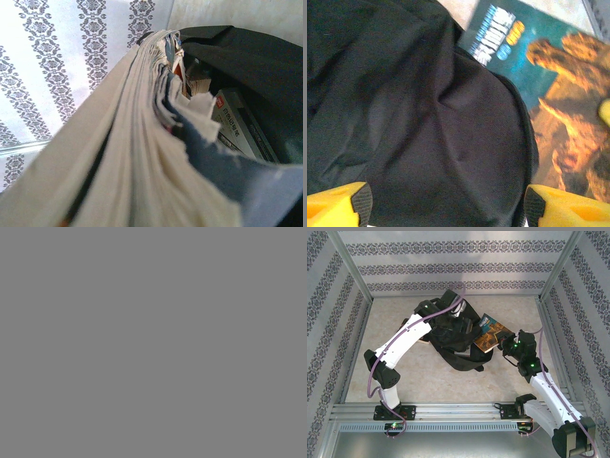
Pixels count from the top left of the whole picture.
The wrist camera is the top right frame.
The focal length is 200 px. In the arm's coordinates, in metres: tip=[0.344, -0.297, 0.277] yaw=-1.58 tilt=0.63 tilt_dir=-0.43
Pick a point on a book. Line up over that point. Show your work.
Book: pixel (560, 100)
Going straight down, the gripper lands at: (419, 169)
Gap right in the image ~ 0.124 m
Gap up in the image ~ 0.064 m
Image right, in the arm's axes = (cos(yaw), sin(yaw)) = (cos(-1.58), sin(-1.58)) = (-0.009, -1.000)
Image up, in the arm's axes = (-sin(yaw), cos(yaw)) = (1.000, -0.009)
Move = gap right * image right + gap up * image up = 0.124 * (-0.009, -1.000) + 0.064 * (1.000, -0.009) = (0.063, -0.125) m
Target = tip + move = (0.344, -0.297) + (0.063, -0.125) = (0.407, -0.422) m
Length of the move = sqrt(0.063**2 + (-0.125)**2) = 0.140 m
Lined up before the move (within 0.02 m)? 0.140 >= 0.02, so no
